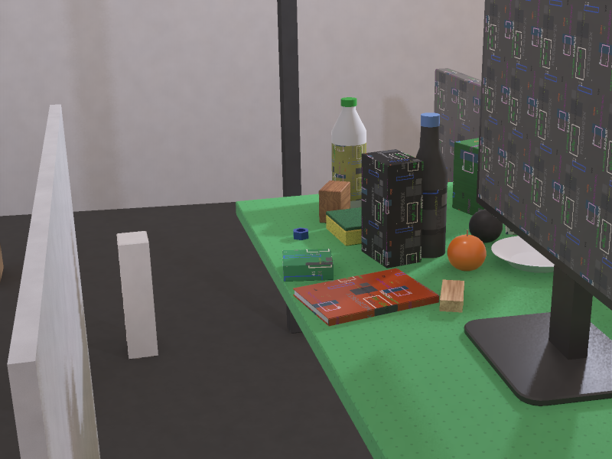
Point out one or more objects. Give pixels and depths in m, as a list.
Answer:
- block [452, 296]: 1.250 m
- bottle [433, 188]: 1.404 m

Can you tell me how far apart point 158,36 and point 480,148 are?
3.622 meters

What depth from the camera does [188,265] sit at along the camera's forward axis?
405.2cm

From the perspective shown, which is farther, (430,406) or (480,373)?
(480,373)

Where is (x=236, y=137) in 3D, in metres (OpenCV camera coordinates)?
(-0.385, -0.507, 4.871)

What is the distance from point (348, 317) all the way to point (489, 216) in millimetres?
389

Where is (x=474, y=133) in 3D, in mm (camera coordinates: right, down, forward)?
(641, -365, 3362)

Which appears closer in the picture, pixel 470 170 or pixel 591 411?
pixel 591 411

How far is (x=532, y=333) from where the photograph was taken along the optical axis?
1.146m

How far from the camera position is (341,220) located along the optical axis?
1531mm

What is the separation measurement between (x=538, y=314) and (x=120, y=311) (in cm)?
261.1

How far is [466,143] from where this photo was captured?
1.642 meters

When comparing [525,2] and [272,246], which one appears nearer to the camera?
[525,2]

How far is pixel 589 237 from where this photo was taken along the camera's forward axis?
977 millimetres

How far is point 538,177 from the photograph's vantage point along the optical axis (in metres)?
1.095

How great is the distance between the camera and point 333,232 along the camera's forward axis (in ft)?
5.106

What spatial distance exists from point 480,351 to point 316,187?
12.902 feet

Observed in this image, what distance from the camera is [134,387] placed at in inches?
117.33
